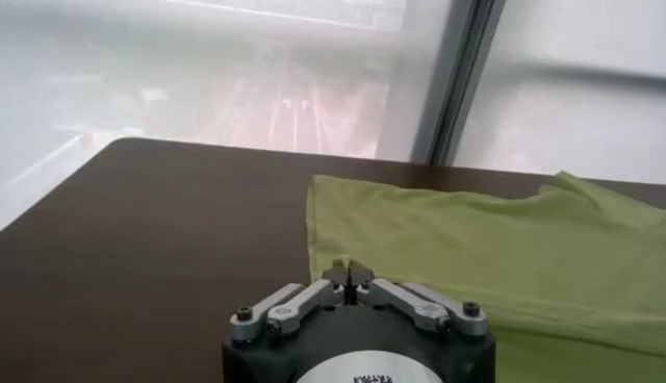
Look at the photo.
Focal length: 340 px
Question: Please tell me the depth of point (603, 262) as seen from the camera. I need it in meters.
Answer: 0.441 m

Question: Is point (194, 295) out past 0.79 m from the camera?
Answer: no

Question: how far away is point (412, 199) from point (125, 238)
I need it in meters.
Answer: 0.379 m

Question: How much distance separates the camera from point (125, 238)? I need it in meters.
Answer: 0.397 m

Question: Let me know the depth of point (224, 281). I need it in meters.
Answer: 0.358 m

